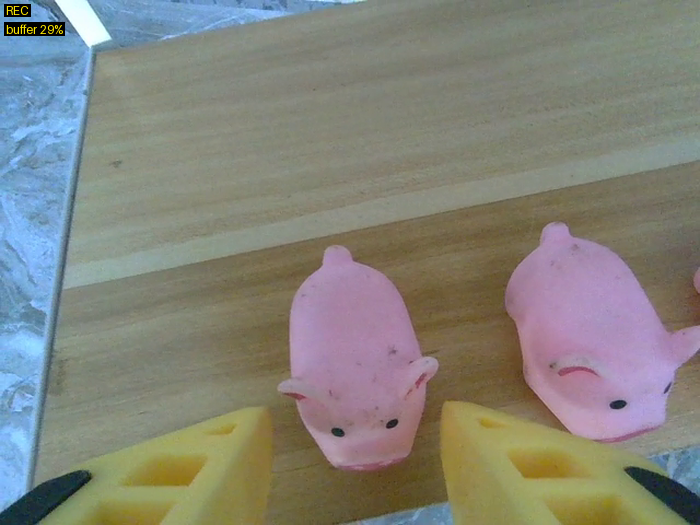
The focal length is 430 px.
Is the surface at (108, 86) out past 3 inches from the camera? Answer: Yes
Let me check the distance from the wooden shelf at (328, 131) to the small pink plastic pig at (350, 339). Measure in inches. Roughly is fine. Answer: 4 inches
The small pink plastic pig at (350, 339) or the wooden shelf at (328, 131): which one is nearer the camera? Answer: The small pink plastic pig
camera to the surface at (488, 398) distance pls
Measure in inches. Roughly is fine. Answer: 4 inches
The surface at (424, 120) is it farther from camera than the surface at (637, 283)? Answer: Yes
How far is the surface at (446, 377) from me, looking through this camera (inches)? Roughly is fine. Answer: 4 inches
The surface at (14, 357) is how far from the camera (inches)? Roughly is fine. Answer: 12 inches
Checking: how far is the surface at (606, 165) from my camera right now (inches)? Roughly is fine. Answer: 5 inches
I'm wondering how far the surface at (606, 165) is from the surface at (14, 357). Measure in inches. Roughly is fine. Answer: 15 inches
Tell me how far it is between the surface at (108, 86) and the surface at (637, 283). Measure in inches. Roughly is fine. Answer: 8 inches
